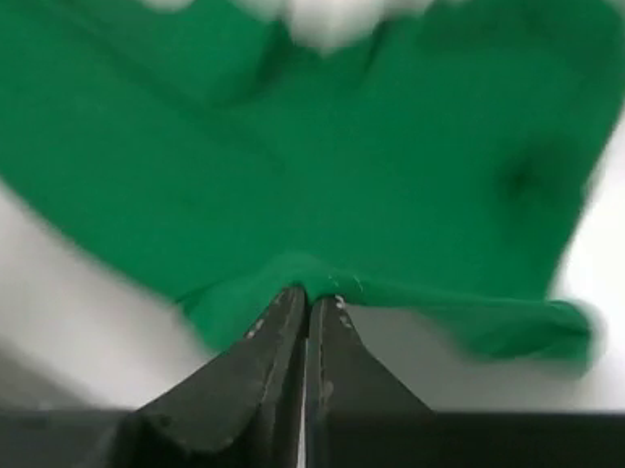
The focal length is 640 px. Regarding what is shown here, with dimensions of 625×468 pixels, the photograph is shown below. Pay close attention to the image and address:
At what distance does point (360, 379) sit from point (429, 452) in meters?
0.059

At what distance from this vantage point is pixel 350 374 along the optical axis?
0.307 feet

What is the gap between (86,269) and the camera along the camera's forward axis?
61.4 cm

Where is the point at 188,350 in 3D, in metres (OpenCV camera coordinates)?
(-0.106, 0.100, 0.545)

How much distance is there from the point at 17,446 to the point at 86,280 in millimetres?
610

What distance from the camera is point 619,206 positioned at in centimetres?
44.8

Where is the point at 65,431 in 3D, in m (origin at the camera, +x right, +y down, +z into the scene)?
(-0.013, 0.011, 0.035)

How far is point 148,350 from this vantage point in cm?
56.0

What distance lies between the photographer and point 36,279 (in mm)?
633

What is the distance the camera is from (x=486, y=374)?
0.449 meters

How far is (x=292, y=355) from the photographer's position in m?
0.105

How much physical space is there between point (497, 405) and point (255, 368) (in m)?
0.383

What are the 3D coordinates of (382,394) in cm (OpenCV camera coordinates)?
(1.0, 2.2, 8.6)

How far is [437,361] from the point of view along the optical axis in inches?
18.26

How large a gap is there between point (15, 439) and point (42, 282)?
646 mm

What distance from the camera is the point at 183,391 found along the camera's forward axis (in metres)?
0.088
